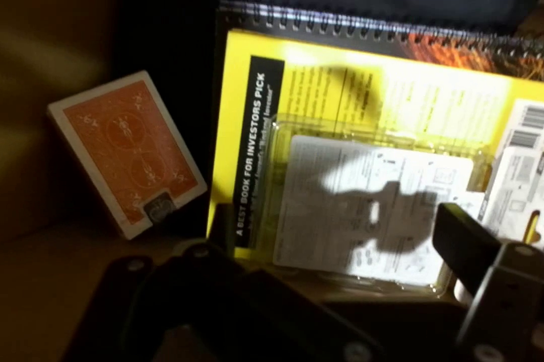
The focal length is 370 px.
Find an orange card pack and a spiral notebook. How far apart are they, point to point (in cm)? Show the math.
Orange card pack: at (133, 151), depth ≈ 25.1 cm
Spiral notebook: at (477, 50), depth ≈ 22.8 cm
Offset in the image plane ≈ 22.9 cm
Depth offset = 25.1 - 22.8 = 2.3 cm
Total distance = sqrt(offset in the image plane^2 + depth offset^2) = sqrt(22.9^2 + 2.3^2) = 23.0 cm
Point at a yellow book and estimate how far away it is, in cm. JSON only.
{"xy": [321, 95], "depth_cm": 22.6}
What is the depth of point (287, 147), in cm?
22.3
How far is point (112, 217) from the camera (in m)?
0.242
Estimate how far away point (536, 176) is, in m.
0.216
